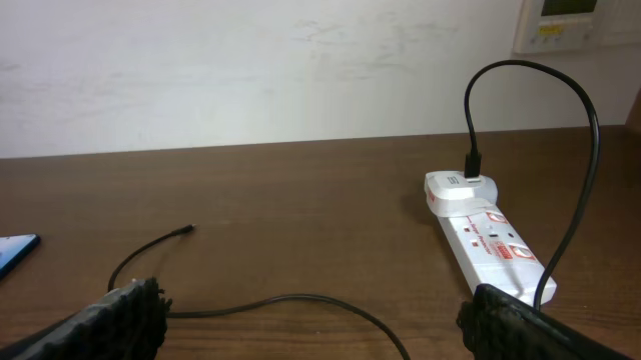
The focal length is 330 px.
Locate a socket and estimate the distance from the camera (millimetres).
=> [488, 238], 320 millimetres
